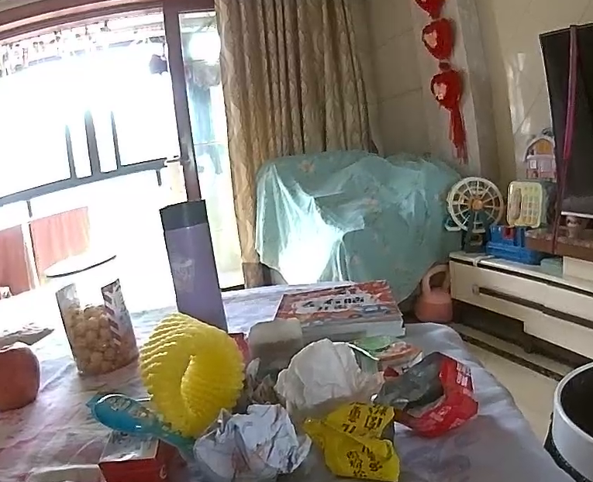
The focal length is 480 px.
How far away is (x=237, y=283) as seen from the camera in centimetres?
268.4

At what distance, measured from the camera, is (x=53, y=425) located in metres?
0.408

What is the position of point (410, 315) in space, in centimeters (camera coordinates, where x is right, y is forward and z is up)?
(47.8, 195.7, -30.1)

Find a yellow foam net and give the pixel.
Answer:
(191, 373)

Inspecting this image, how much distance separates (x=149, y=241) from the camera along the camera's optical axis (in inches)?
144.03

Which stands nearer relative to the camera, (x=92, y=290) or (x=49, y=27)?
(x=92, y=290)

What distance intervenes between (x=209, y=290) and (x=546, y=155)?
5.153 ft

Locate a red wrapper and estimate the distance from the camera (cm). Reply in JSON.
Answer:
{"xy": [436, 393], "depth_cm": 30.3}

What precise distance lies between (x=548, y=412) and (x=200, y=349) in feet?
3.787

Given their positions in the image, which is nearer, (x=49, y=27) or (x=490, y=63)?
(x=490, y=63)

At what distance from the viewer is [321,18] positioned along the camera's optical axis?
8.621ft

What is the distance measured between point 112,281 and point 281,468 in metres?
0.370

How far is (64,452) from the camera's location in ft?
1.148

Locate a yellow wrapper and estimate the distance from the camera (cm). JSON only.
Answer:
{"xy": [354, 438], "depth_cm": 27.9}

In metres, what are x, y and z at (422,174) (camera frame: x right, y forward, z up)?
(0.535, 2.032, 0.303)

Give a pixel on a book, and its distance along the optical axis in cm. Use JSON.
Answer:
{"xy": [338, 304], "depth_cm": 59.5}

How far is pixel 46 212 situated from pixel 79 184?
32.4 cm

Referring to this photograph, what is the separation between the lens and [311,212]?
2073 millimetres

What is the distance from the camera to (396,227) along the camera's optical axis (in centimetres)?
188.8

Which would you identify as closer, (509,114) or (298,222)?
(509,114)

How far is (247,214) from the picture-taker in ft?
8.409
